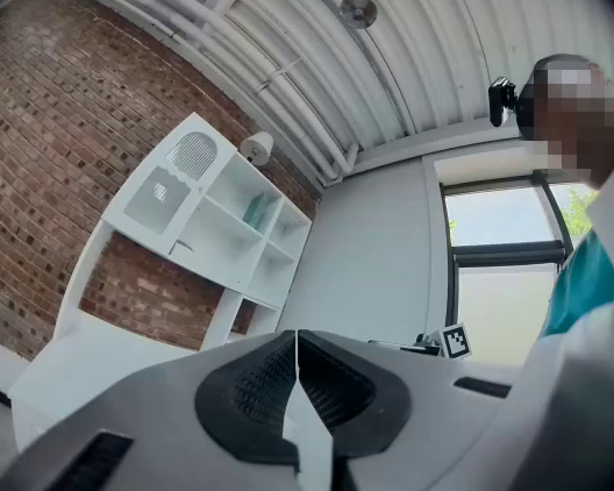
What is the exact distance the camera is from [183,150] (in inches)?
24.62

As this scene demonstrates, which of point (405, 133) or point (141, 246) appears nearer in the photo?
point (141, 246)

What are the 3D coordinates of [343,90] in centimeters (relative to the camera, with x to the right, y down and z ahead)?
(33.0, -131.4, 119.9)

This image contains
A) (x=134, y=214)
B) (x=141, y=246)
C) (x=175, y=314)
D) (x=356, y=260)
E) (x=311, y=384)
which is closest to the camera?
(x=311, y=384)

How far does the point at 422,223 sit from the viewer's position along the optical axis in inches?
42.19

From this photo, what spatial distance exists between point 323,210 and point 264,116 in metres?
1.02

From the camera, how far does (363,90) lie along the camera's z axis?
114.3cm

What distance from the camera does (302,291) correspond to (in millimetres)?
1402

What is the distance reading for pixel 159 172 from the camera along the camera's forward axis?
55.5 centimetres

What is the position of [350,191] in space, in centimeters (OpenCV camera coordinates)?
(43.5, -53.6, 168.5)

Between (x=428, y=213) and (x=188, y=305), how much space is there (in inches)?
64.71

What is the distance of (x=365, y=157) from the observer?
1.60m

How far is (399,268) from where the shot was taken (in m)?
1.03

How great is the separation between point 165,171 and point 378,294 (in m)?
1.28

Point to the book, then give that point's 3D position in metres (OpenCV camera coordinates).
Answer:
(259, 210), at (-0.269, -0.205, 0.973)

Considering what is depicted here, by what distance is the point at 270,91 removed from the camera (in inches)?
41.55

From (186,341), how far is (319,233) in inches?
53.36
